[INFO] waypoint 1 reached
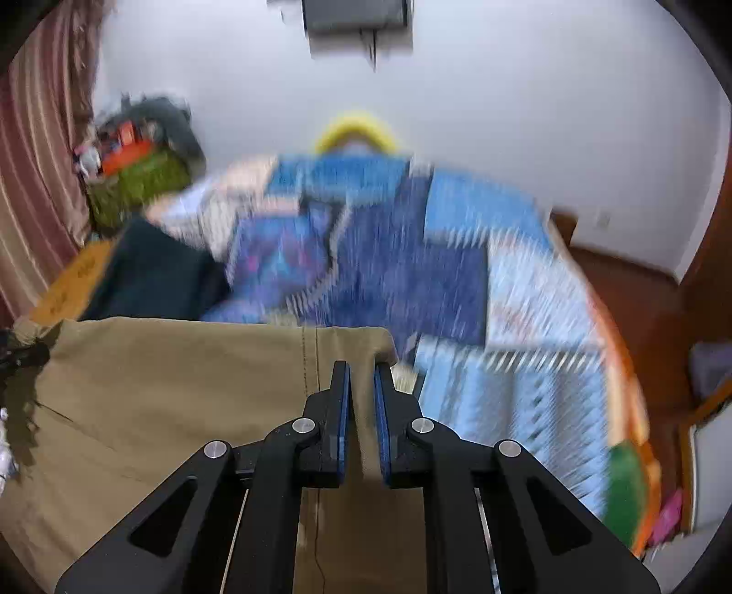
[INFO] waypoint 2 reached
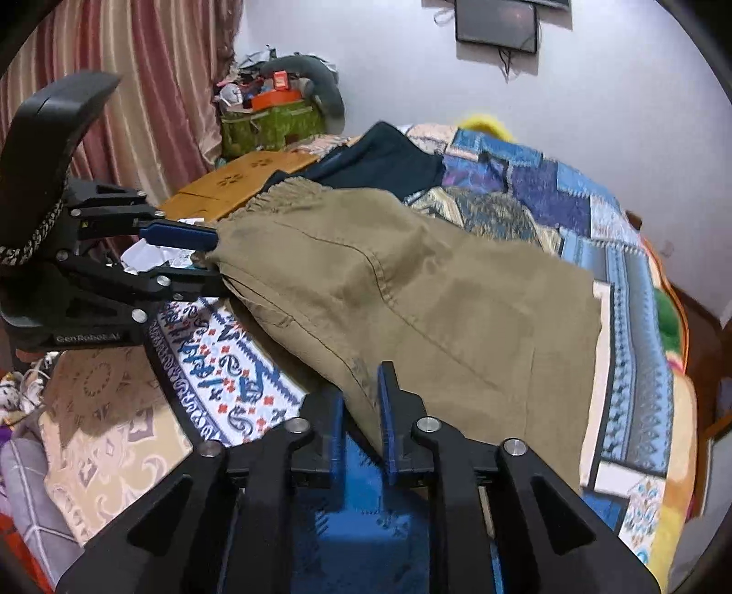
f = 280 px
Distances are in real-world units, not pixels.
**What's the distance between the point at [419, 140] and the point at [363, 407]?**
Approx. 763 mm

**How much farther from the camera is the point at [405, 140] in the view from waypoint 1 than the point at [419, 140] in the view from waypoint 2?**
418 mm

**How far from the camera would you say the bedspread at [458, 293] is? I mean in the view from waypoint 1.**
Approx. 316 mm

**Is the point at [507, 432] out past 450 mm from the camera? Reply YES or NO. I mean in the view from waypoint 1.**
NO

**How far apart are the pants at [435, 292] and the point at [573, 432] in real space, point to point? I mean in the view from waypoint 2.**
Approx. 152 mm

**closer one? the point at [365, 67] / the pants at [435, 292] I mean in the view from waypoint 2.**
The pants at [435, 292]

